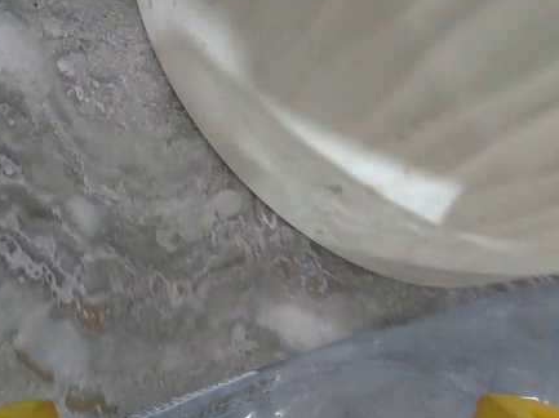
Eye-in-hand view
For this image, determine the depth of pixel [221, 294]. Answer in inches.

5.4 in

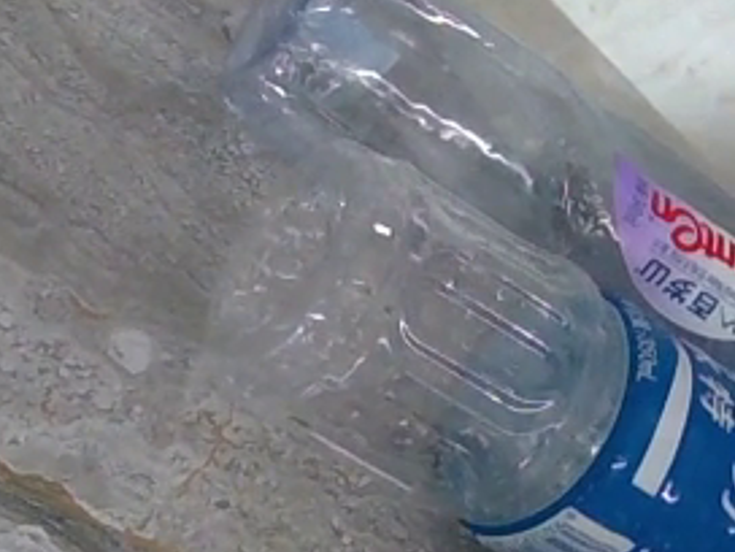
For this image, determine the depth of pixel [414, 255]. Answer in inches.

8.1 in

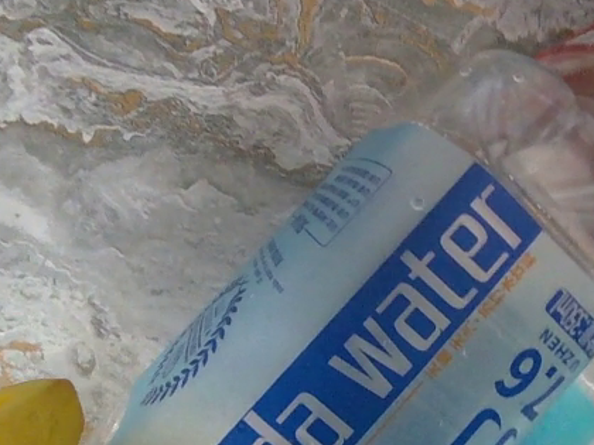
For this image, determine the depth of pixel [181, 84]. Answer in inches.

5.2 in

